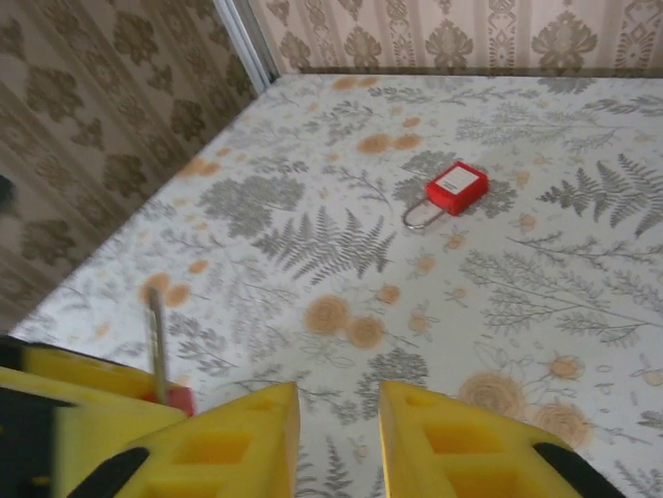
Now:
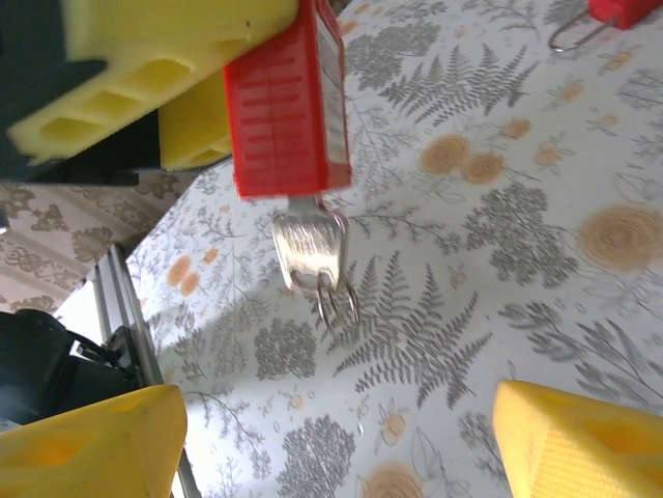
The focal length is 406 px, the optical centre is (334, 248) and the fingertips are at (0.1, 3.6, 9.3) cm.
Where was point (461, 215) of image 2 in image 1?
[353, 381]
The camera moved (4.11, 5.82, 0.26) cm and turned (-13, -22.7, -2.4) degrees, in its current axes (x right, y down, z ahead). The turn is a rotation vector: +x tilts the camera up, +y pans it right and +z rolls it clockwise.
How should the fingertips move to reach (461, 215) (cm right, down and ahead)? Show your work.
In image 1: (353, 381)
Lens distortion: small
Corrected for the turn = (353, 381) rotated by (13, 22.7, 2.4) degrees = (518, 296)
Disparity in y = 296 - 215 = 81 px
Pixels from centre = 296 - 248 = 48 px
Depth = (focal length * move down - pixels from centre * move ahead) / disparity = (406 * 5.82 - 48 * 0.26) / 81 = (2362.92 - 12.48) / 81 = 2350.44 / 81 = 29.0 cm
Right of the camera = (x - centre x) * depth / focal length = (461 - 334) * 29.0 / 406 = 9.1 cm
Down from the camera = (y - centre y) * depth / focal length = (215 - 248) * 29.0 / 406 = -2.4 cm
Offset = (right, down, depth) - fingertips = (9.1, -2.4, 29.0) - (0.1, 3.6, 9.3) = (9.0, -6.0, 19.7) cm
Would the fingertips close on that exact spot? no
